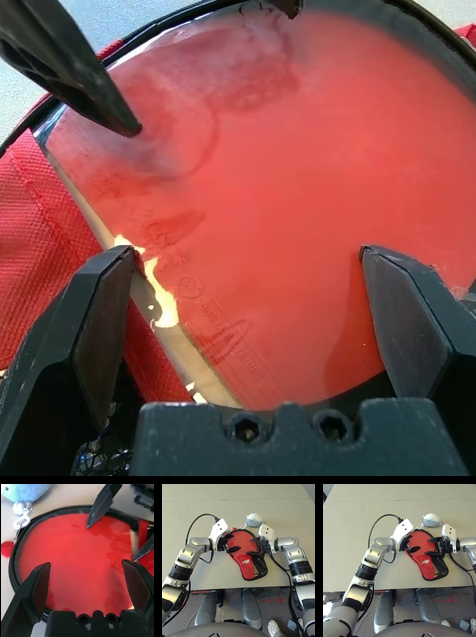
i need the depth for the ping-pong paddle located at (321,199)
Around 120 mm
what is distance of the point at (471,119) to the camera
Around 132 mm
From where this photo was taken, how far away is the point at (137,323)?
Around 106 mm
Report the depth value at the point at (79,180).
Around 121 mm
